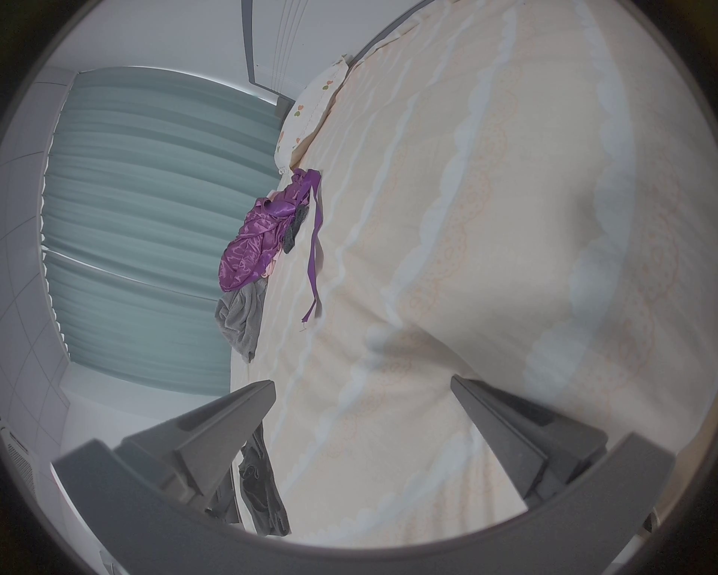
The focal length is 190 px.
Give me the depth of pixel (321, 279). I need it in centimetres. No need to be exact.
20 cm.

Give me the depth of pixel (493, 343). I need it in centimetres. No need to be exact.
7 cm.

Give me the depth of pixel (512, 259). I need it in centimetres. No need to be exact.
7 cm.

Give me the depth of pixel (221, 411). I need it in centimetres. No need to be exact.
5 cm.

